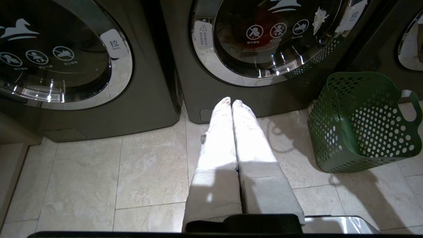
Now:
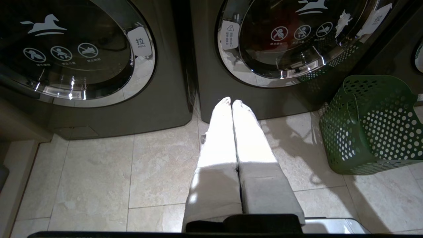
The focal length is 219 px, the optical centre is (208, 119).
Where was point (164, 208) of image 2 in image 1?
[151, 208]
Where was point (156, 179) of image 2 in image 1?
[143, 180]
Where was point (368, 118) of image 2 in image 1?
[357, 115]
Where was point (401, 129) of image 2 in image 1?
[387, 125]
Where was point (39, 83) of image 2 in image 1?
[16, 85]
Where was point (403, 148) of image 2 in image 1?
[389, 146]
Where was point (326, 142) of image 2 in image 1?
[314, 141]
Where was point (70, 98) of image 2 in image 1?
[50, 100]
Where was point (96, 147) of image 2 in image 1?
[85, 149]
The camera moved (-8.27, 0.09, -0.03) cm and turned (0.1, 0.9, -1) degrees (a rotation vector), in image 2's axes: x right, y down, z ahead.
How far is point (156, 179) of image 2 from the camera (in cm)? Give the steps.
Same point in image 1: (143, 180)
Lens distortion: small
Without the rotation = (143, 180) rotated by (-0.1, -0.9, 1) degrees = (138, 180)
Shift in x = 138 - 156 = -18 px
Pixels from centre = 138 - 208 = -70 px
Depth = (focal length * move right - pixels from centre * move ahead) / shift = (219 * (-8.27) - (-70) * (-0.03)) / (-18) = (-1811.13 - 2.1) / (-18) = -1813.23 / (-18) = 100.7 cm
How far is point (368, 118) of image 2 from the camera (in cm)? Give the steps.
Same point in image 1: (357, 115)
Lens distortion: too large to triangulate
Depth by eye: about 105.3 cm
